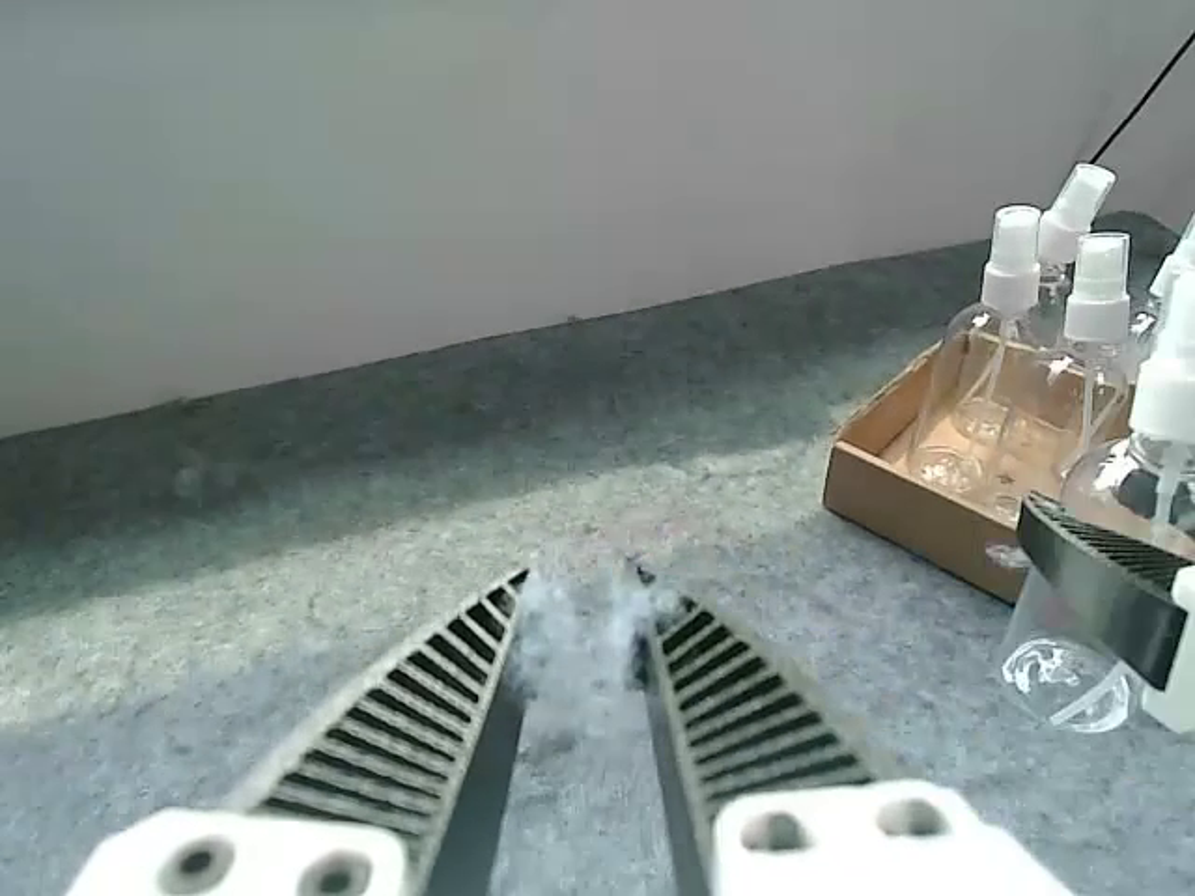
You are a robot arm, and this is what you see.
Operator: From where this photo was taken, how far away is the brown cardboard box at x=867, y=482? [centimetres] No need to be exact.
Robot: approx. 39 centimetres
